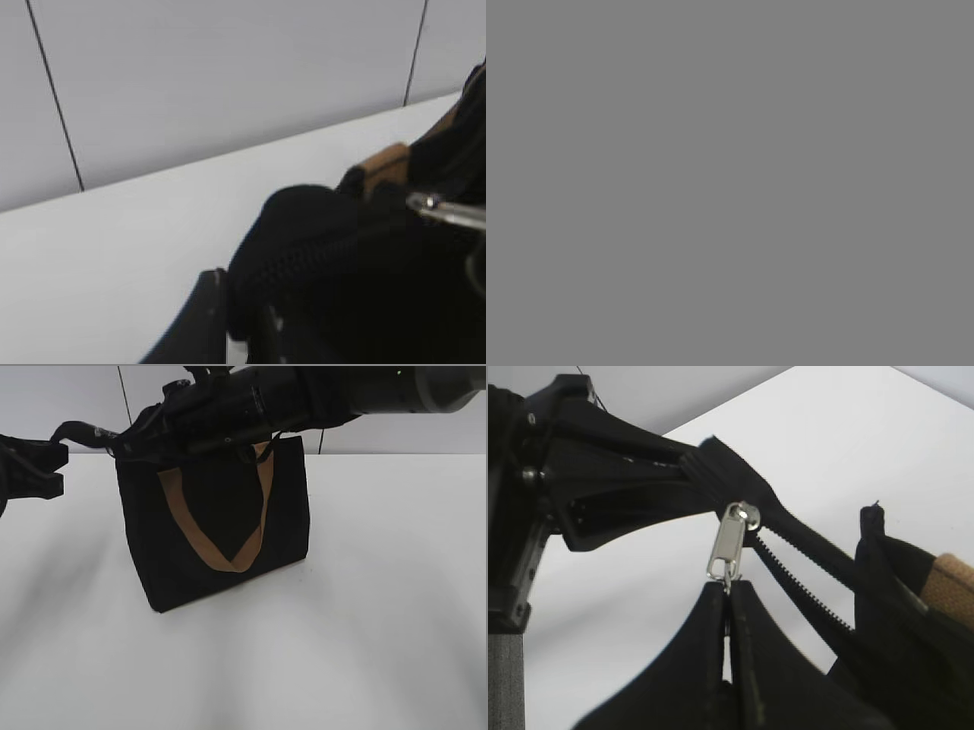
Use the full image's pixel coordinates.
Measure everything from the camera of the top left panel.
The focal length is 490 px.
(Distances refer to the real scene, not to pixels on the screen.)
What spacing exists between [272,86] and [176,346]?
0.476 meters

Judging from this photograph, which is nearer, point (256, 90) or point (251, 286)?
point (251, 286)

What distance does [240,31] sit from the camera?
0.479 meters

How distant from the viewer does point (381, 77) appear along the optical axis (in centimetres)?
59.9

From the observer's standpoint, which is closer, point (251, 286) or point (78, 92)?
point (251, 286)

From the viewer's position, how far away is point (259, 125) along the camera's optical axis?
56.4 centimetres

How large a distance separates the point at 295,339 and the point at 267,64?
1.501 feet

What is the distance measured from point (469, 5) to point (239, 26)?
0.293 m

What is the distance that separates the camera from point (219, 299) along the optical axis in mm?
99

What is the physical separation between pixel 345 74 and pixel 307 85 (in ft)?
0.162

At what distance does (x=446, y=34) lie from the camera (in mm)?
597

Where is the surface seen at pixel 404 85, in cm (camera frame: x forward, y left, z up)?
(62.3, -20.1, 12.2)

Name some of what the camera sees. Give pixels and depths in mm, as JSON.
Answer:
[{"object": "grey panelled wall", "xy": [210, 64], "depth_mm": 487}]

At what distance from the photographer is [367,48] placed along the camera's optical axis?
1.848 feet

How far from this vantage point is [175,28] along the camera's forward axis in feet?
1.471

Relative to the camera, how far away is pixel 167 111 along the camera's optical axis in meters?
0.496

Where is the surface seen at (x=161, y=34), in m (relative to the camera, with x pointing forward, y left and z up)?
(0.446, 0.073, 0.134)

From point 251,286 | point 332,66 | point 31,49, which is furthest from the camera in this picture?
point 332,66
